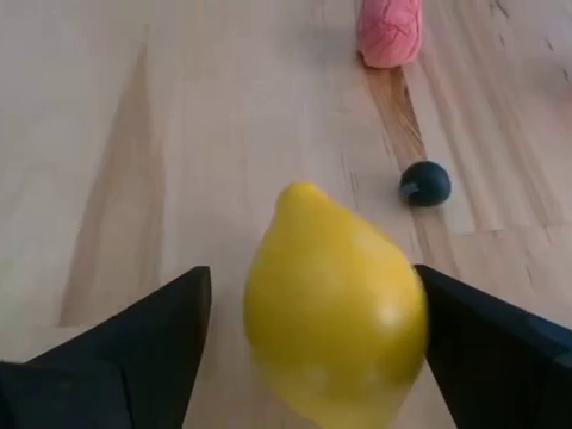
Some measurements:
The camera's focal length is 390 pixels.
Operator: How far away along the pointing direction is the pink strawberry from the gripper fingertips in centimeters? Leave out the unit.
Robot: 6.0
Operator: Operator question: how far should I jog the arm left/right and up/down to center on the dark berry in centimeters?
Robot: 3.6 to the right; 2.2 up
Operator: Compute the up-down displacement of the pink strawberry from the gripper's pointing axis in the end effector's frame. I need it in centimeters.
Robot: 7.0 up
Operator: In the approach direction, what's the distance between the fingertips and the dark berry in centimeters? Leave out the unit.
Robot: 2.3
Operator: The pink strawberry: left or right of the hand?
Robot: right
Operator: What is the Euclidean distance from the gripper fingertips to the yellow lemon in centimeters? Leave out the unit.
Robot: 3.7
